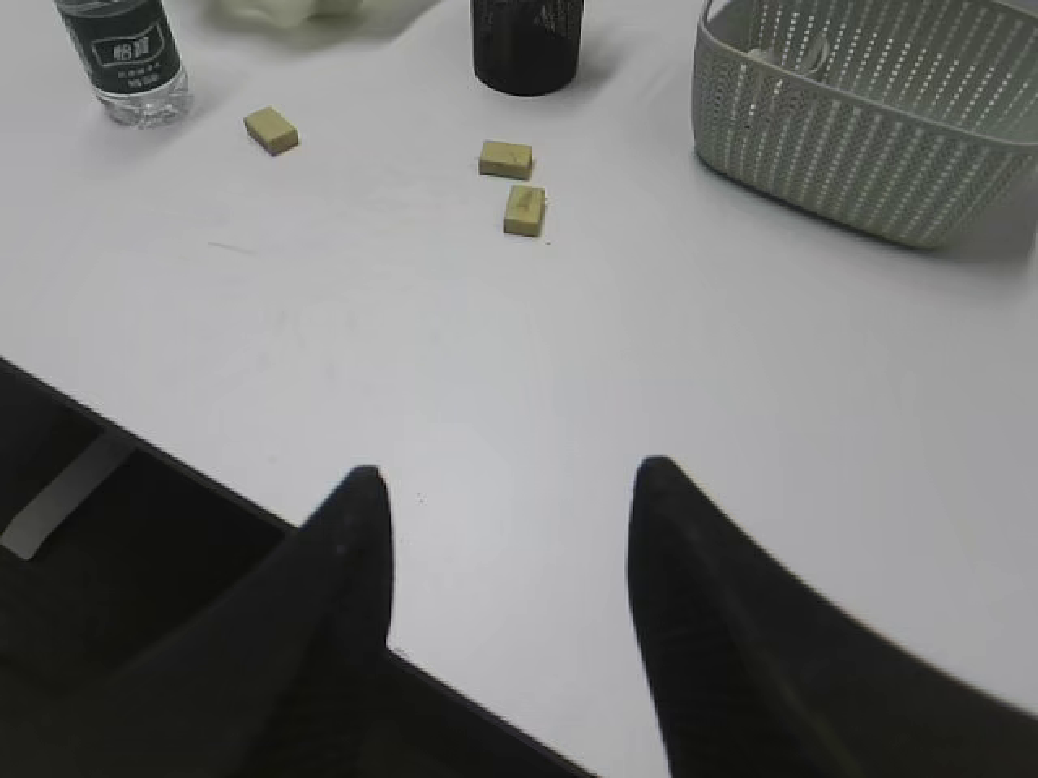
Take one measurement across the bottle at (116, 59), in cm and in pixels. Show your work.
Real size: about 5.5 cm
Edge pixels: (86, 70), (174, 40)
Size in the image = sqrt((174 - 86)^2 + (70 - 40)^2) = 93 px
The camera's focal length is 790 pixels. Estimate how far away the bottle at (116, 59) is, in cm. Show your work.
Depth = focal length * real size / size in the image = 790 * 5.5 / 93 = 46.7 cm
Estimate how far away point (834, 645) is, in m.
0.074
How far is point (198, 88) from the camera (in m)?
0.558
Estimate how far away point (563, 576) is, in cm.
34.8
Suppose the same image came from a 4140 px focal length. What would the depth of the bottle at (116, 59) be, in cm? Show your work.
Depth = focal length * real size / size in the image = 4140 * 5.5 / 93 = 244.8 cm
